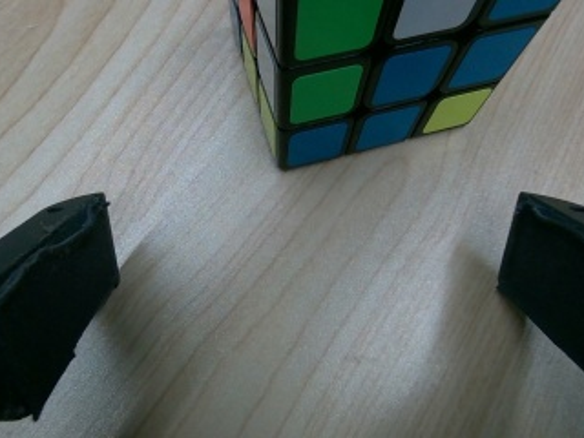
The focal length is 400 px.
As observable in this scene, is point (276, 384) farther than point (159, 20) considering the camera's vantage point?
No

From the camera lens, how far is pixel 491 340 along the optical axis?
9.2 cm

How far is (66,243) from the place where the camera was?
66 millimetres

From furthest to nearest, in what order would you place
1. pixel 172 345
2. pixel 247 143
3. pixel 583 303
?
1. pixel 247 143
2. pixel 172 345
3. pixel 583 303

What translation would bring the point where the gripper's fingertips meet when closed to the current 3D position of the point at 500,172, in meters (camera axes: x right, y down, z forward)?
(0.055, -0.008, 0.001)

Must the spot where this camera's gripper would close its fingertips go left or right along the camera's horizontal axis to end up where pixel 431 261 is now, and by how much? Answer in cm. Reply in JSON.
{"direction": "right", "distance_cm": 3.3}

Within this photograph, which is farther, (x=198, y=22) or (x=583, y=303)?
(x=198, y=22)

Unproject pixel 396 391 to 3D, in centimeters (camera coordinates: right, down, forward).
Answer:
(2.3, 3.8, 8.7)

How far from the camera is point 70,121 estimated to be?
11.1cm

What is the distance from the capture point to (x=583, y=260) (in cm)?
6.7

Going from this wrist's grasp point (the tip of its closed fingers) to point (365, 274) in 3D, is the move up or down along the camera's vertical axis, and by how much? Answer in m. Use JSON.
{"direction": "down", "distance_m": 0.018}

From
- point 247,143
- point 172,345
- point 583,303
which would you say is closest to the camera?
point 583,303

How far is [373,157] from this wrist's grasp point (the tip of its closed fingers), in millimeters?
24

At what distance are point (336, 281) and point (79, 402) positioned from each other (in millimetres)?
63

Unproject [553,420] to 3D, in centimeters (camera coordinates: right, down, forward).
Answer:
(5.6, 4.3, 8.5)

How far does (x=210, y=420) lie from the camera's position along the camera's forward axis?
0.08m

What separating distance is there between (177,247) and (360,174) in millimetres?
51

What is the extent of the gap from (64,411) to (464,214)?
0.345 ft

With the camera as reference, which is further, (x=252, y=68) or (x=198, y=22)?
(x=198, y=22)

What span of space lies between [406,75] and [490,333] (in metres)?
0.06

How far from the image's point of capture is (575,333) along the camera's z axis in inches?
2.78

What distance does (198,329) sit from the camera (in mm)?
91

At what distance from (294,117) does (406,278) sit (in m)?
0.05

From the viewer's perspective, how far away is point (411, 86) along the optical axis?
88 mm

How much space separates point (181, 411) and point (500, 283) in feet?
0.26

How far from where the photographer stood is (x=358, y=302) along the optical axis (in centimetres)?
9.5

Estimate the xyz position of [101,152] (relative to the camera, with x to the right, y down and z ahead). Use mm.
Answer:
(-53, -18, 108)
